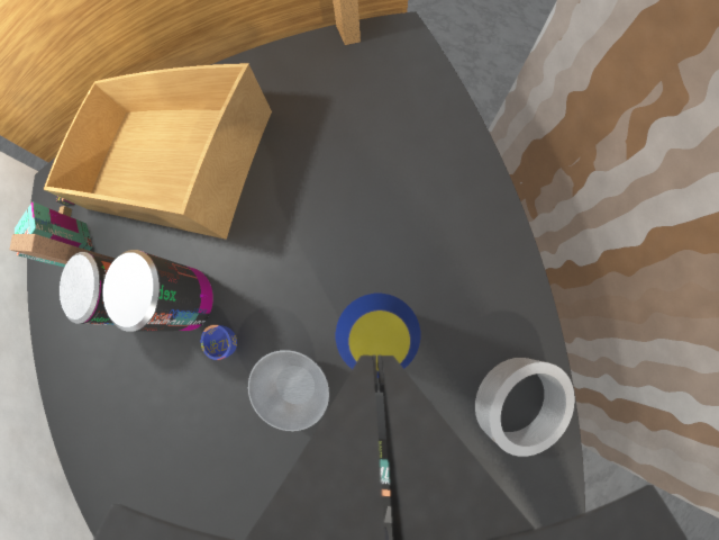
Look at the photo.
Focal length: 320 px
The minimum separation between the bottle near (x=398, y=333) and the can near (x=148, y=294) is 0.16 m.
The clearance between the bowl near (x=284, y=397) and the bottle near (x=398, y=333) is 0.03 m.
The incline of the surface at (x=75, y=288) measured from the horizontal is 0 degrees.
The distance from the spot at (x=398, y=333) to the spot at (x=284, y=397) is 0.21 m.
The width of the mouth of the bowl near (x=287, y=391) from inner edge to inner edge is 0.08 m.
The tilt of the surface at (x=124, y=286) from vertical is 90 degrees.
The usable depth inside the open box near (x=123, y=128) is 0.09 m.
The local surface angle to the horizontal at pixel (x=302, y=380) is 0 degrees.
